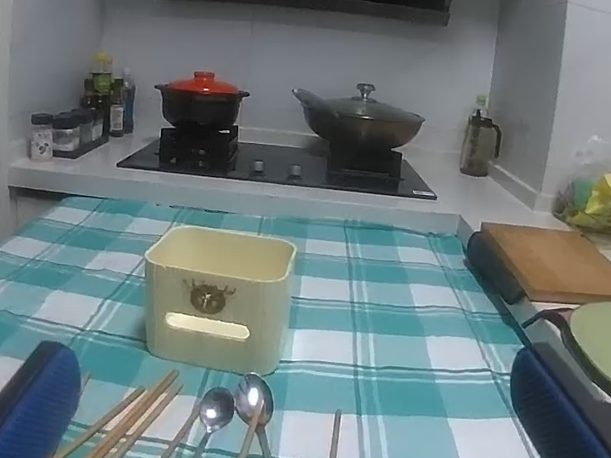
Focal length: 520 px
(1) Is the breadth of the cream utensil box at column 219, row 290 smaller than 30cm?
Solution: yes
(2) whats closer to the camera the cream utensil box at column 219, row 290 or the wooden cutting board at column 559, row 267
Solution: the cream utensil box
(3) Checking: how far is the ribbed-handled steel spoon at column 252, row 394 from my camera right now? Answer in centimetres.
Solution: about 50.6cm
